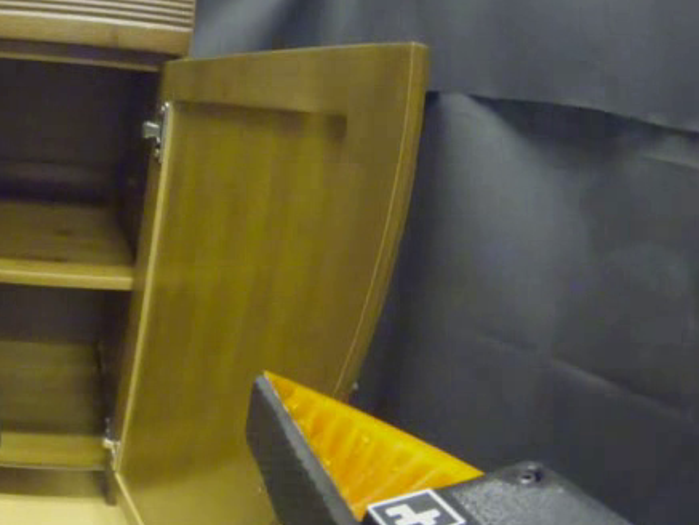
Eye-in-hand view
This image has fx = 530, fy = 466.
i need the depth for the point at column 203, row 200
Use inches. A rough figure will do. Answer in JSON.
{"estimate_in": 13}
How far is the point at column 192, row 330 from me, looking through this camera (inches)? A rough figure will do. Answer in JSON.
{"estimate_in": 14}
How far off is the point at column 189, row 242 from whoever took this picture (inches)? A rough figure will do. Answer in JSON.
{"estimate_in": 14}
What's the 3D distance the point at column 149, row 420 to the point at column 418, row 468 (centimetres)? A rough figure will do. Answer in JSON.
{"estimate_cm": 39}
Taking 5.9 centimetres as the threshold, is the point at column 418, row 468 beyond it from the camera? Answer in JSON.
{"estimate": true}
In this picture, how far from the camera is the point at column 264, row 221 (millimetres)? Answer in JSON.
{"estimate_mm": 266}
